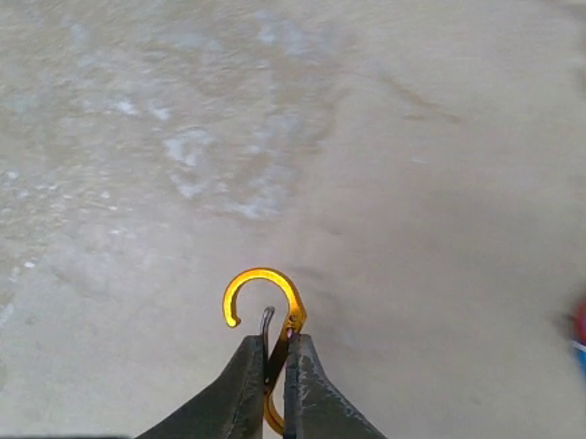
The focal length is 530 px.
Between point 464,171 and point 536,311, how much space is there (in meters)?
0.06

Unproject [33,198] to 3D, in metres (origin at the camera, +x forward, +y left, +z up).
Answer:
(0.187, 0.091, 0.007)

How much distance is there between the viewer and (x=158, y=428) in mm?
79

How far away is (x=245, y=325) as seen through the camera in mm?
186

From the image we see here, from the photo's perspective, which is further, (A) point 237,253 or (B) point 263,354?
(A) point 237,253

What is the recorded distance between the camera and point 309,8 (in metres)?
0.20

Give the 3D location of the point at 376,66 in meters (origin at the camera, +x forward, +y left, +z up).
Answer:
(0.194, -0.031, 0.055)

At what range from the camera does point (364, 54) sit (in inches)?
7.66

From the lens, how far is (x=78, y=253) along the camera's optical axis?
18.6 centimetres

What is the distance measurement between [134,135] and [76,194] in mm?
29

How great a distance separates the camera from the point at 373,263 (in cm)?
18.9

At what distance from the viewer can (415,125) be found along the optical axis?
0.19m

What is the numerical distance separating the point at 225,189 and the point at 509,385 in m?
0.13

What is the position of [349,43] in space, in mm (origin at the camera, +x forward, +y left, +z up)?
(195, -21, 64)

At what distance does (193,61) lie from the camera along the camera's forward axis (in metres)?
0.19

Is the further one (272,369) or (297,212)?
(297,212)

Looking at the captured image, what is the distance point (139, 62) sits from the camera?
0.630 feet

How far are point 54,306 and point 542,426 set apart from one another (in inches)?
7.18

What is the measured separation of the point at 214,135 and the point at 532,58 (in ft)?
0.40

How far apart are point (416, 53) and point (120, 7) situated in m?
0.11
